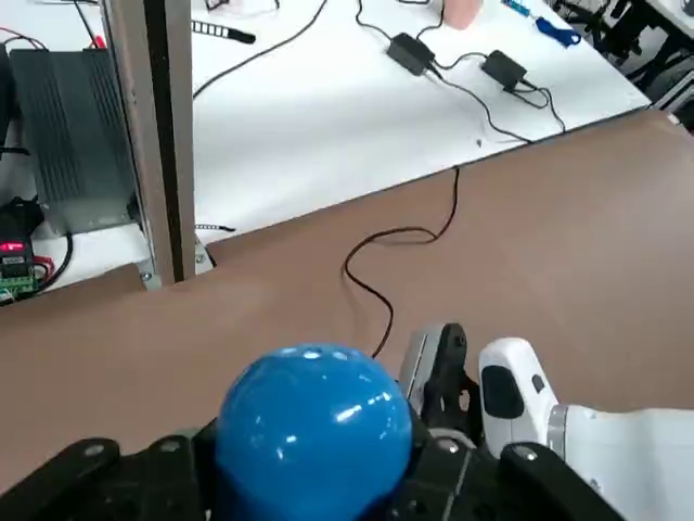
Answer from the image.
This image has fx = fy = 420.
> Is the distance from the camera to the point at (380, 49) greater than the distance to the blue dome at (313, 426)?
yes
> Is the distance from the camera to the point at (18, 411) greater than the distance to the point at (444, 283)?
no
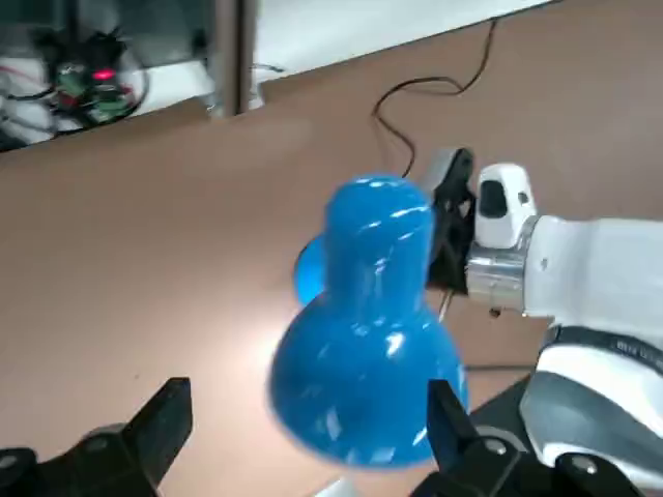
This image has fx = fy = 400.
> Is the distance from the camera to the point at (379, 238) greater than the distance to the point at (271, 118)?
no
> Is the distance from the camera to the lampshade at (363, 351) greater than the distance to the point at (412, 94)?
no
